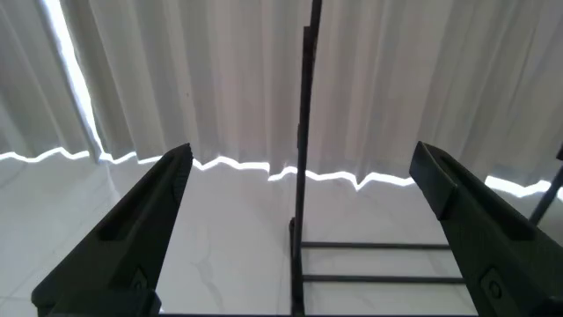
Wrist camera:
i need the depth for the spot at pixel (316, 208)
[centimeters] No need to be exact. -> 122 cm
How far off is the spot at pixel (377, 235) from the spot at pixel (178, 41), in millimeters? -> 1104 mm
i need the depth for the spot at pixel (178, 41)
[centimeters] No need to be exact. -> 115 cm
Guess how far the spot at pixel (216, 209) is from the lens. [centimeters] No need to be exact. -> 119 cm
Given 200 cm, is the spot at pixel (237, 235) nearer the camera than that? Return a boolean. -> True
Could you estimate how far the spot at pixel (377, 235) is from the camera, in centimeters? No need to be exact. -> 110 cm
